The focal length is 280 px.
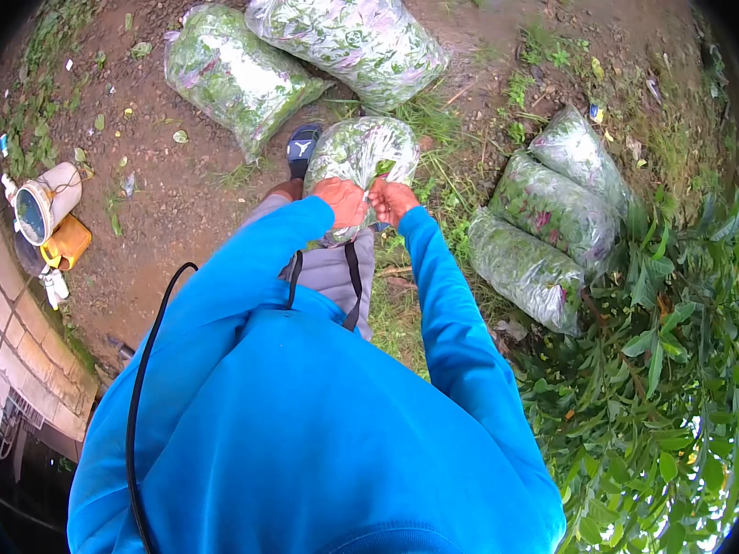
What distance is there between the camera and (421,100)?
2.868 ft

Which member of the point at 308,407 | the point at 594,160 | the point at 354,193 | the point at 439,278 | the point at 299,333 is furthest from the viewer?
the point at 594,160

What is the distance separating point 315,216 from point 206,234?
0.969 m

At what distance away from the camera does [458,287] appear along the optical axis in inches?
16.04

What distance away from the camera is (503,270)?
107.8 centimetres

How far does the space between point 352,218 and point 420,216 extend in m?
0.117

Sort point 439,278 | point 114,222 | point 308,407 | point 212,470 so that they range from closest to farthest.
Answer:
point 212,470 < point 308,407 < point 439,278 < point 114,222

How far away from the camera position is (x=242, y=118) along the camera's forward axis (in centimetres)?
66.8

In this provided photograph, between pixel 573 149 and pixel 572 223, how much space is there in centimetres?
31.7

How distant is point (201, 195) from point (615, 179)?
1.860 m

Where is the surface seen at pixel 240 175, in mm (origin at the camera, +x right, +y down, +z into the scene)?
(-505, -405, 981)

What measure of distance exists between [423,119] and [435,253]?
73.8 centimetres

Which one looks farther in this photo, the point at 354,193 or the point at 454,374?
the point at 354,193

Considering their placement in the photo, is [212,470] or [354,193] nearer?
[212,470]

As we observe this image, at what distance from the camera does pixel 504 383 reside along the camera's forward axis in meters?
0.296

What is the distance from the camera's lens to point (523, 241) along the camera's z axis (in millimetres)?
1028

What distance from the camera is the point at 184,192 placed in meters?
0.982

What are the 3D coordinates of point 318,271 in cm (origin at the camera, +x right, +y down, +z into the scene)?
(-10.0, -1.1, 55.5)

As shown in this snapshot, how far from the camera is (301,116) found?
35.02 inches

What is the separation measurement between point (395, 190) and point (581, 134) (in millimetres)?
964

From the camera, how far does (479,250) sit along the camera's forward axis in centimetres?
118.4

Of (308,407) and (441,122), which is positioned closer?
(308,407)

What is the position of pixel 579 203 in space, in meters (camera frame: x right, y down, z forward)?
(0.794, -0.287, 0.832)
